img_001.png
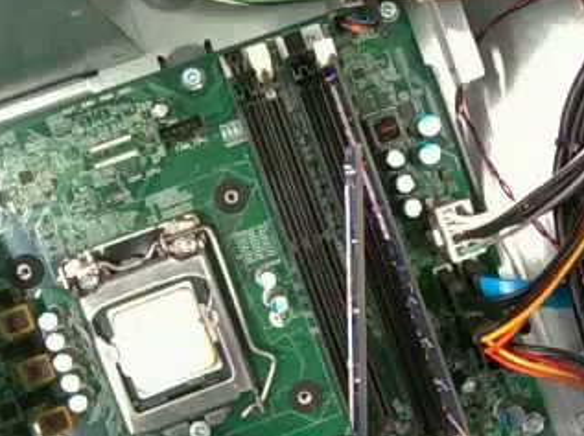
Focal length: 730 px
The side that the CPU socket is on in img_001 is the left.
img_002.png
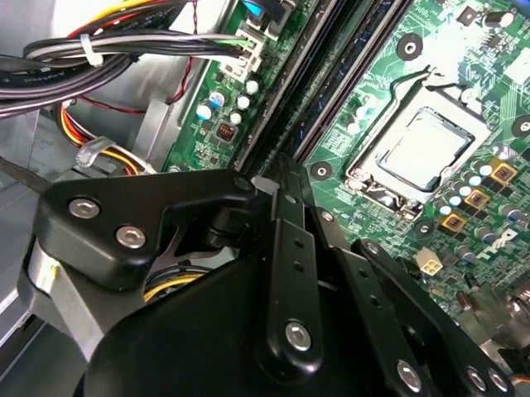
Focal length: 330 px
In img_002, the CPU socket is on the right.
